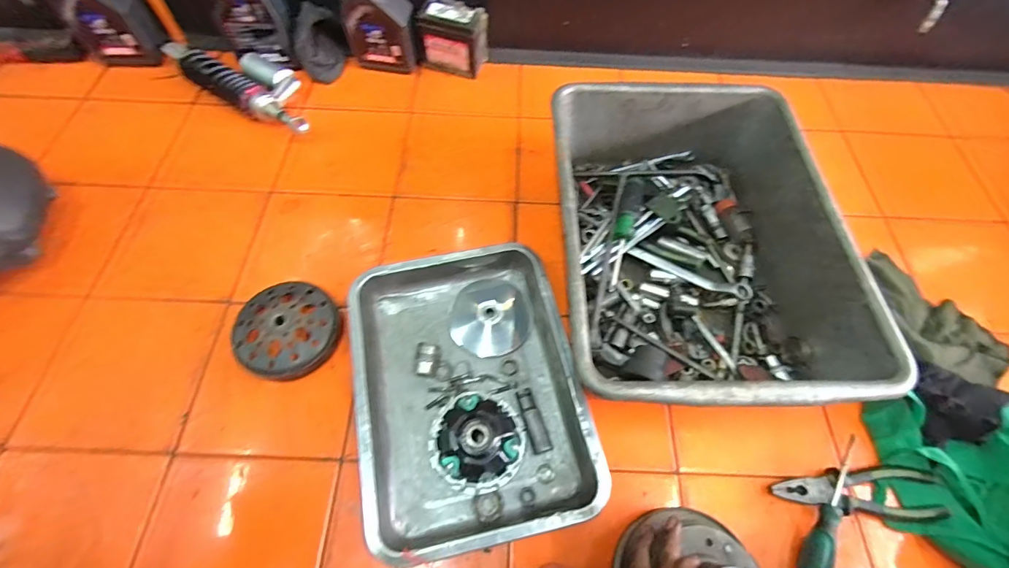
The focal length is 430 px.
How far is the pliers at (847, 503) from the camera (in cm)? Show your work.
Edge pixels: (771, 494), (945, 507)
Physical size across the view ≈ 20.1 cm
Size in the image = √((945 − 771)² + (507 − 494)²) = 174 px
Depth = focal length × physical size / size in the image = 430 × 20.1 / 174 = 49.7 cm
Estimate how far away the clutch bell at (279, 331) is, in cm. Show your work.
Edge pixels: (230, 331), (341, 331)
Physical size across the view ≈ 14.5 cm
Size in the image = 341 − 230 = 111 px
Depth = focal length × physical size / size in the image = 430 × 14.5 / 111 = 56.2 cm
